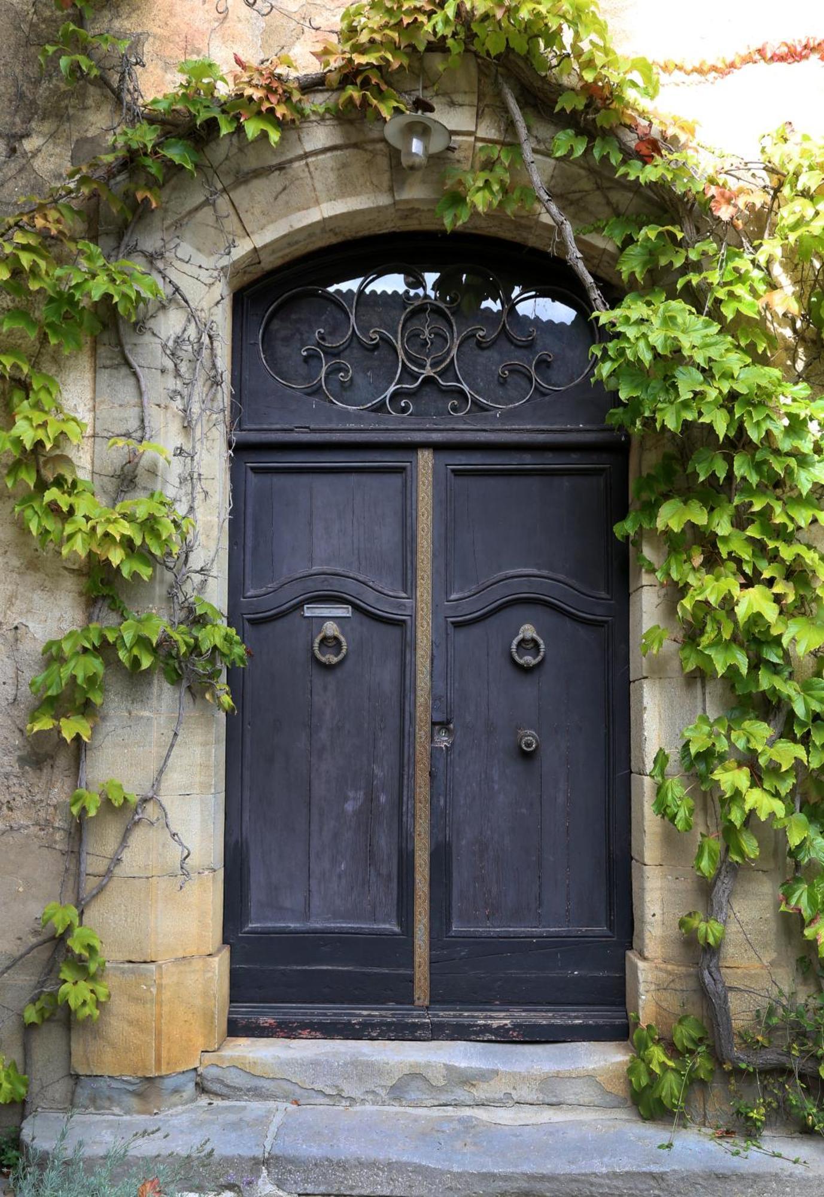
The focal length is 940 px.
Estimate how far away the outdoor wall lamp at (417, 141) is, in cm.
320.5
